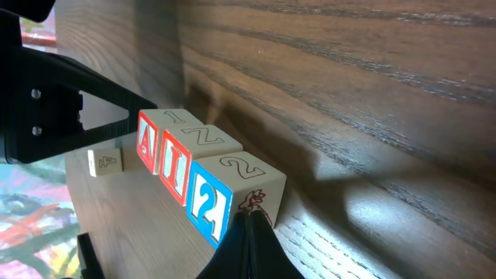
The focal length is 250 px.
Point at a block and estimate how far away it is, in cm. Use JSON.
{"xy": [236, 184], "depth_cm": 9.3}
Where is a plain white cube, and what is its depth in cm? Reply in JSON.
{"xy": [104, 158], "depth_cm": 28.4}
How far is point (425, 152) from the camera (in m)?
0.070
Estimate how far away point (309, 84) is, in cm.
9.5
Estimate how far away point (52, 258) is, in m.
1.129
